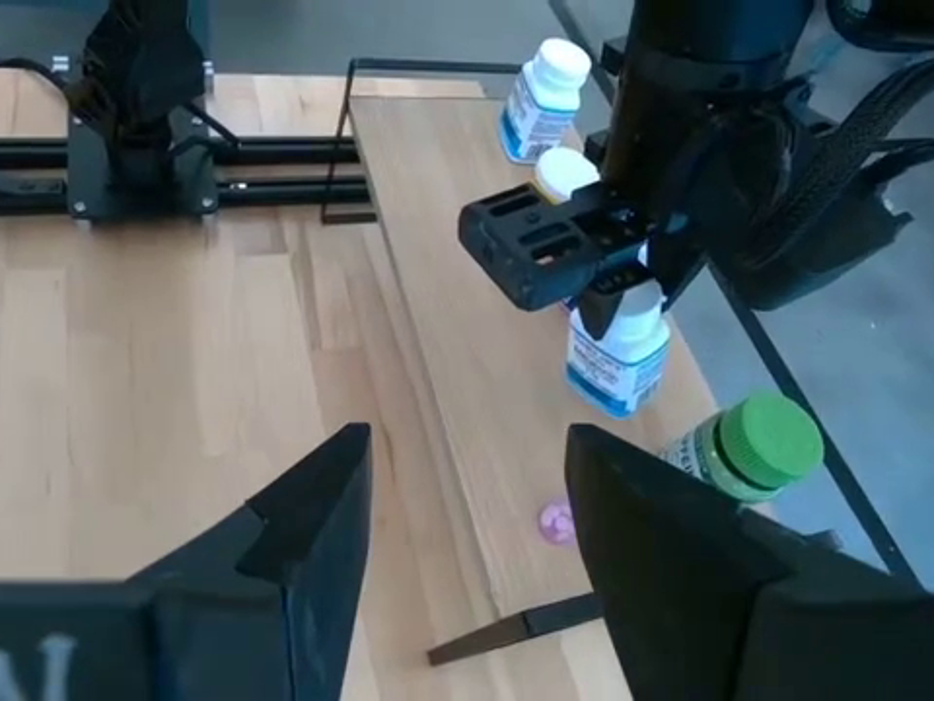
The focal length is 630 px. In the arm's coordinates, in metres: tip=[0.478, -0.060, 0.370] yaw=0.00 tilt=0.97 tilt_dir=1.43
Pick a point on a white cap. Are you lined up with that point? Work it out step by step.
White cap: pixel (563, 61)
Spot straight below the gripper: (305, 684)
Error right in the image ≈ 0.133 m
Error up in the image ≈ 0.379 m
Image right, in the arm's axes = (cos(yaw), sin(yaw)) = (cos(0.00), sin(0.00)) = (1.000, 0.000)
Image up, in the arm's axes = (-sin(yaw), cos(yaw)) = (0.000, 1.000)
Move = error right × image right + error up × image up = 0.133 × (1.000, 0.000) + 0.379 × (0.000, 1.000) = (0.133, 0.379) m
Goal = tip + move = (0.478, -0.060) + (0.133, 0.379) = (0.611, 0.319) m
Length of the move = √(0.133² + 0.379²) = 0.402 m
Lined up (within 0.02 m)? 0.402 ≥ 0.02, so no
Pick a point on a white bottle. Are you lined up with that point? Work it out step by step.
White bottle: pixel (545, 98)
Spot straight below the gripper: (305, 684)
Error right in the image ≈ 0.128 m
Error up in the image ≈ 0.368 m
Image right, in the arm's axes = (cos(yaw), sin(yaw)) = (cos(0.00), sin(0.00)) = (1.000, 0.000)
Image up, in the arm's axes = (-sin(yaw), cos(yaw)) = (0.000, 1.000)
Move = error right × image right + error up × image up = 0.128 × (1.000, 0.000) + 0.368 × (0.000, 1.000) = (0.128, 0.368) m
Goal = tip + move = (0.478, -0.060) + (0.128, 0.368) = (0.606, 0.308) m
Length of the move = √(0.128² + 0.368²) = 0.390 m
Lined up (within 0.02 m)? 0.390 ≥ 0.02, so no
